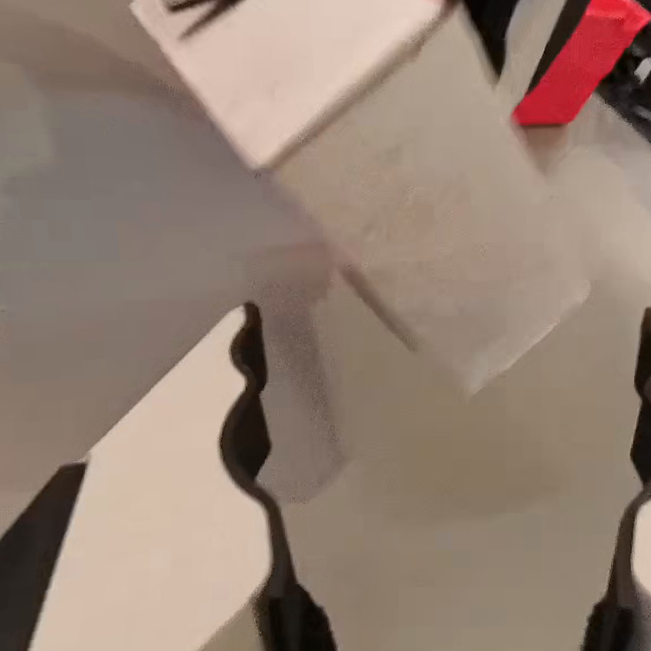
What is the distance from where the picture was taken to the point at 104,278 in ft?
1.03

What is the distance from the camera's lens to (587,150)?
0.52 meters

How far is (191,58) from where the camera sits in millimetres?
181

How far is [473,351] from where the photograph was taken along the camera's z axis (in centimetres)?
18.1

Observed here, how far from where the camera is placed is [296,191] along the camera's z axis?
13.6cm

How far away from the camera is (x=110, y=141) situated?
37.9cm

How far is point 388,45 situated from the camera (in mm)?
127

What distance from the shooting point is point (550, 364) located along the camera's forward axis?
0.34 meters
